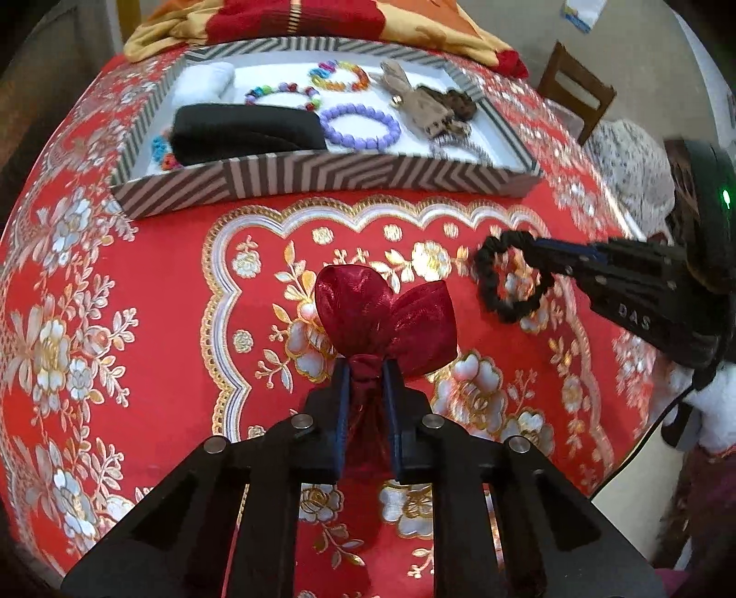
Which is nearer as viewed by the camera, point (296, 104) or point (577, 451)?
point (577, 451)

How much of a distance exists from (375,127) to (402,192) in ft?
0.25

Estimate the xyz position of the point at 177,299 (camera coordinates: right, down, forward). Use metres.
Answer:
(-0.105, -0.001, 0.135)

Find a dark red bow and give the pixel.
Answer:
(382,313)

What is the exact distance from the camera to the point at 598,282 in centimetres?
11.3

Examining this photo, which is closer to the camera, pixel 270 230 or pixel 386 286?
pixel 386 286

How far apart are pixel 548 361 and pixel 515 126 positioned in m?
0.32

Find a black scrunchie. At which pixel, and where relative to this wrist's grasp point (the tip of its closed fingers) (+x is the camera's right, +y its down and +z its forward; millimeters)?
[487, 295], offset (82, -39, 44)

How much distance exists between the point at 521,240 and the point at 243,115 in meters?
0.20

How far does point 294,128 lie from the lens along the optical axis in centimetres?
15.8

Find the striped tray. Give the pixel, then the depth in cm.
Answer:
(322, 173), 15.8 cm

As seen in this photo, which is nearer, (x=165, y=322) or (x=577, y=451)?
(x=165, y=322)

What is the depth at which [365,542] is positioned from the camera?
11.3cm

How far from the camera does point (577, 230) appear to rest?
243 mm

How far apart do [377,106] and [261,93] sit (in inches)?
4.42

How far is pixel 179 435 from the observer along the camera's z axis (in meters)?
0.11

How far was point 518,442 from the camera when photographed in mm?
65

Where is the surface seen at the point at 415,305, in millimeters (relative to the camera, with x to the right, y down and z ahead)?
(24, 2, 131)

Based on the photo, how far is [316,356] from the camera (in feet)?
0.47

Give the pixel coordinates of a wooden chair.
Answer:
[575, 88]

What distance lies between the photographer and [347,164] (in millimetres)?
155
